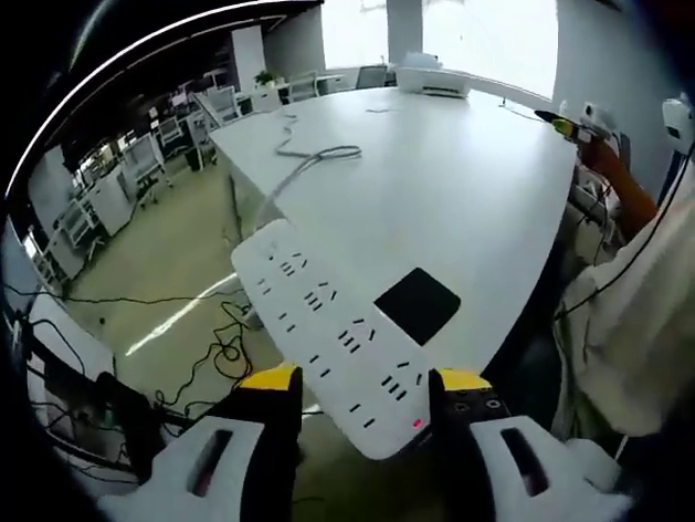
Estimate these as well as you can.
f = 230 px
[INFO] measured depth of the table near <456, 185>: 11.1 inches
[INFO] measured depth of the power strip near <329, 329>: 6.0 inches
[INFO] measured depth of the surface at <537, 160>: 14.2 inches
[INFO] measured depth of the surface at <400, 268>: 7.7 inches
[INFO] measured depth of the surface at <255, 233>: 9.0 inches
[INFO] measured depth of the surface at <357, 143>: 16.1 inches
